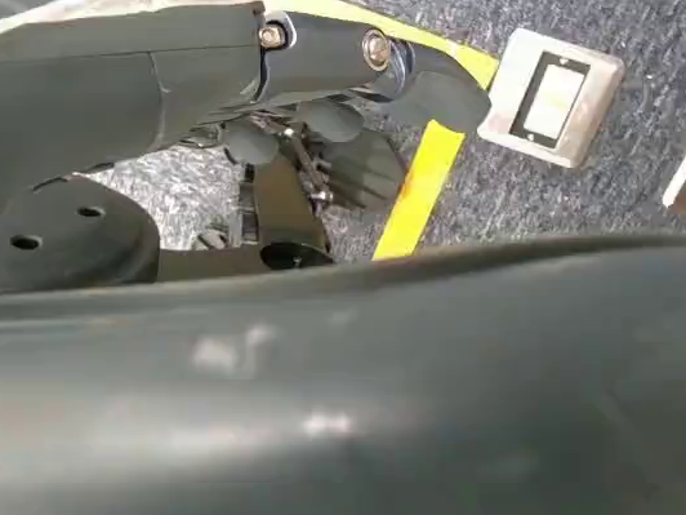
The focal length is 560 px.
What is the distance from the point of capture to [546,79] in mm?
527

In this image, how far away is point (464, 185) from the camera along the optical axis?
1.895 feet

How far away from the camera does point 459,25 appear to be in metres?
0.53

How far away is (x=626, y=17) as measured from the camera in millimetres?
496

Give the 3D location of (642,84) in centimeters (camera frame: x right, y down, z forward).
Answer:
(27.5, -15.8, 51.2)

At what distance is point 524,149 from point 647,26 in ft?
0.48

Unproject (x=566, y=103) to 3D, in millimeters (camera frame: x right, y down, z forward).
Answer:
(212, -146, 531)

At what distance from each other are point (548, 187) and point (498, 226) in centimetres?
6.3

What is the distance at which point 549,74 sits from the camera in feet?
1.72

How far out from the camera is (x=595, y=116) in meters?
0.53

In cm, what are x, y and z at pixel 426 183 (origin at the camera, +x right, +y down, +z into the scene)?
(8.7, -7.7, 58.5)

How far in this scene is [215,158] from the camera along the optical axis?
0.63m

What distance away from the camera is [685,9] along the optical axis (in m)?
0.48

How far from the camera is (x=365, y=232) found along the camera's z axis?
616 mm
